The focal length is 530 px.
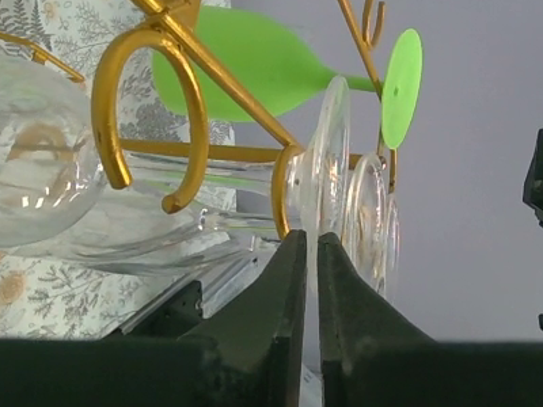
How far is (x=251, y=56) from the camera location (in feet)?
1.122

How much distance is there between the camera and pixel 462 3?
0.734 m

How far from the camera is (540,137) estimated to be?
514mm

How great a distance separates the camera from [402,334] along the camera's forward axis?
3.11 inches

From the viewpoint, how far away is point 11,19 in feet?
1.515

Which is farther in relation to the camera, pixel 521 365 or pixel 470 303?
pixel 470 303

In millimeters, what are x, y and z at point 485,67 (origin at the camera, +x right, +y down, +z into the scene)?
(318, -203, 748)

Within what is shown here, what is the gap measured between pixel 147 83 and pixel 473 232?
547 mm

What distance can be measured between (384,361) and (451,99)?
0.812 m

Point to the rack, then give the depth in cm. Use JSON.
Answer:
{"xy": [163, 15], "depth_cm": 9.6}

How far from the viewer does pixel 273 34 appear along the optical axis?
1.138 ft

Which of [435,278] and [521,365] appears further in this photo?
[435,278]

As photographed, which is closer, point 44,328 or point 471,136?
point 44,328

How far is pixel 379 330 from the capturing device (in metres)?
0.080

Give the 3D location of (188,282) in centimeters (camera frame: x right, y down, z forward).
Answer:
(-11.9, 11.4, 79.1)

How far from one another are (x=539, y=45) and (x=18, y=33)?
65.3cm

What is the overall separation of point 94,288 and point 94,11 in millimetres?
296

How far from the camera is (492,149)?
781 mm
